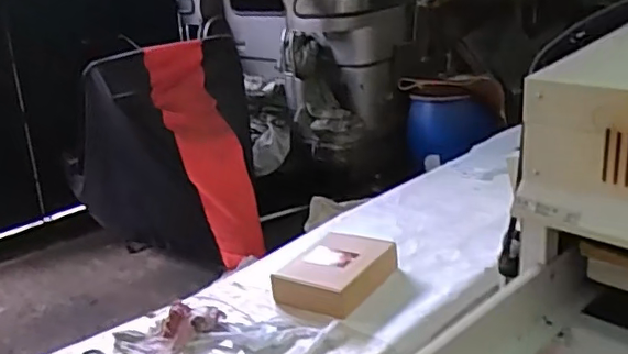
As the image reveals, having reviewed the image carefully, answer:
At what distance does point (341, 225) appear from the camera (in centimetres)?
193.5

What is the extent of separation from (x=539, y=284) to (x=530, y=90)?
35.6cm

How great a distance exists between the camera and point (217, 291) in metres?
1.669

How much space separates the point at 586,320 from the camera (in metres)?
1.173

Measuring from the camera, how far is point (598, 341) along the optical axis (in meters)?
1.164

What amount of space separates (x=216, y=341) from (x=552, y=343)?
26.87 inches

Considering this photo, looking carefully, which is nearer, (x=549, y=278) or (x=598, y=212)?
(x=598, y=212)

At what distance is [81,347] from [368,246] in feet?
2.361

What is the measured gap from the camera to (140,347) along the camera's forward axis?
1.398 metres

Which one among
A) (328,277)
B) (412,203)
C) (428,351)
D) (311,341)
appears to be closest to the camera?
(428,351)

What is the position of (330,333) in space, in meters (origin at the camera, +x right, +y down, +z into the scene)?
(0.035, 0.335, 1.372)

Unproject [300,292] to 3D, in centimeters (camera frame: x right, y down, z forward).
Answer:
(-3.1, 27.0, 148.9)

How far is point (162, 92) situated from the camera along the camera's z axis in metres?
2.885

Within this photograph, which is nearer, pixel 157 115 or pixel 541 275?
pixel 541 275

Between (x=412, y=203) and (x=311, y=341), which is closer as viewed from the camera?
(x=311, y=341)

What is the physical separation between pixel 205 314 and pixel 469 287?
23.97 inches

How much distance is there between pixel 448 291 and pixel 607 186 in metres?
0.509

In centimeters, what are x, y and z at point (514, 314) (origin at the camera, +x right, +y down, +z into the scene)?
(34.9, 24.0, 112.1)

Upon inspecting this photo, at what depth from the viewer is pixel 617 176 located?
1.034 metres

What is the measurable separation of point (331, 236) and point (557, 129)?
29.55 inches

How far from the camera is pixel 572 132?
106.5cm

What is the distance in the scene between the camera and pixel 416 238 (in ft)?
5.745

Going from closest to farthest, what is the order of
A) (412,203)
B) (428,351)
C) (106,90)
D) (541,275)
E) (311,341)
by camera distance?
1. (428,351)
2. (541,275)
3. (311,341)
4. (412,203)
5. (106,90)
